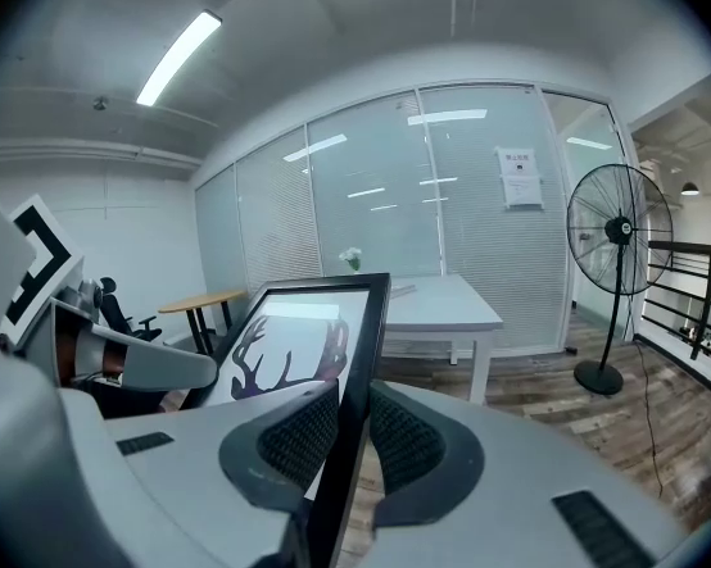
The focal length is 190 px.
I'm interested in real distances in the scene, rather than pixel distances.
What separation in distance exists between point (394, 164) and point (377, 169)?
0.468 ft

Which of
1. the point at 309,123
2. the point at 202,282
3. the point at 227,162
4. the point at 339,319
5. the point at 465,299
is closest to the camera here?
the point at 339,319

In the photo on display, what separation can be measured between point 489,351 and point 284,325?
64.5 centimetres

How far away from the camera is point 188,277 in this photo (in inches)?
92.92

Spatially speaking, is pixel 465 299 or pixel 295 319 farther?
pixel 465 299

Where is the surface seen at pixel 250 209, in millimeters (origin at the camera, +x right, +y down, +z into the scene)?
(-1198, -858, 1985)

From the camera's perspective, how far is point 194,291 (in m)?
2.444

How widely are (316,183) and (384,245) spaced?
86.5 cm

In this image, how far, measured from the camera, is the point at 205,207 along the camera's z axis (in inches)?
90.22

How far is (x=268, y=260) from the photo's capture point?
2014 millimetres

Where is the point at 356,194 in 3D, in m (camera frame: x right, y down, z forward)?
(0.007, -0.767, 1.567)

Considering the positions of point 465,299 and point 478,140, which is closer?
point 465,299

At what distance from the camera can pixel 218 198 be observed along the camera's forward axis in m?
2.162

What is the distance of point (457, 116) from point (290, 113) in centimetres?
162.4

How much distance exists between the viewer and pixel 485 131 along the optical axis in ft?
3.680

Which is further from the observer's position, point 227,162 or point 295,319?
point 227,162

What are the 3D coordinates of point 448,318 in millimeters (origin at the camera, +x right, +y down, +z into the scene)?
(299, 111, 584)

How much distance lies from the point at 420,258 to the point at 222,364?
4.967ft

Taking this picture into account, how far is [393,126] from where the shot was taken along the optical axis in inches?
53.00

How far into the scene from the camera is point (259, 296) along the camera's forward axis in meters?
0.185

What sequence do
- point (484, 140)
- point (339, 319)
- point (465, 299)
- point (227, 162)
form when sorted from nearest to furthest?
1. point (339, 319)
2. point (465, 299)
3. point (484, 140)
4. point (227, 162)

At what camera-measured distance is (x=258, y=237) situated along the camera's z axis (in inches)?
79.17

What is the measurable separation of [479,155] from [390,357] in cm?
187.1
